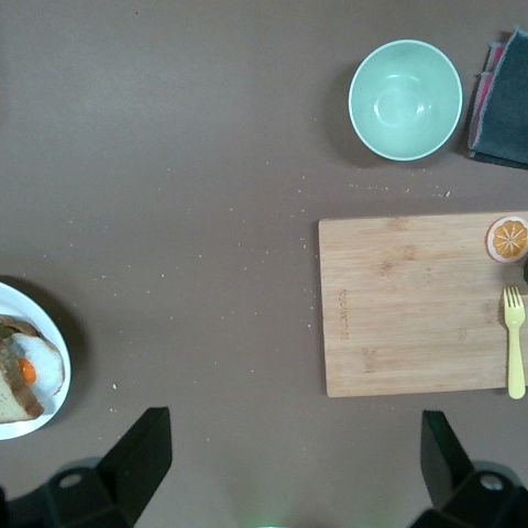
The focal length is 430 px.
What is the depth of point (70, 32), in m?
0.466
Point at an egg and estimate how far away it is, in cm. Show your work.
Pixel: (41, 362)
Edge pixels: (26, 334), (55, 392)
Apparent span = √((55 − 26)² + (392 − 334)²) = 65 px
Actual span ≈ 8.1 cm
Depth = focal length × actual span ÷ apparent span = 430 × 8.1 ÷ 65 = 53.6 cm
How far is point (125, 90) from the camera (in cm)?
48.2
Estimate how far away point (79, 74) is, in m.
0.477
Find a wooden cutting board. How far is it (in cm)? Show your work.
Pixel: (411, 285)
Edge pixels: (452, 215), (459, 390)
Apparent span = √((459 − 452)² + (390 − 215)²) = 175 px
Actual span ≈ 23.5 cm
Depth = focal length × actual span ÷ apparent span = 430 × 23.5 ÷ 175 = 57.7 cm
